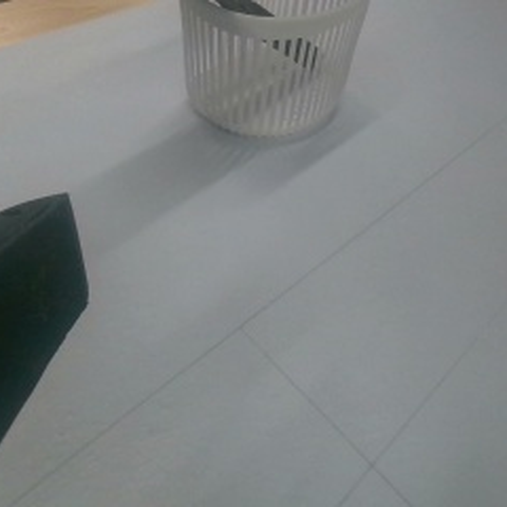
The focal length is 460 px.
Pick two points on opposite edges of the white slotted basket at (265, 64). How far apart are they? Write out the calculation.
Real size ≈ 11.0 cm
Edge pixels: (186, 67), (349, 67)
Apparent size = 349 − 186 = 163 px
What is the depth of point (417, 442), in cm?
22.0
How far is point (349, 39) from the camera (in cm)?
29.6
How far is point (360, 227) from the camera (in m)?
0.295
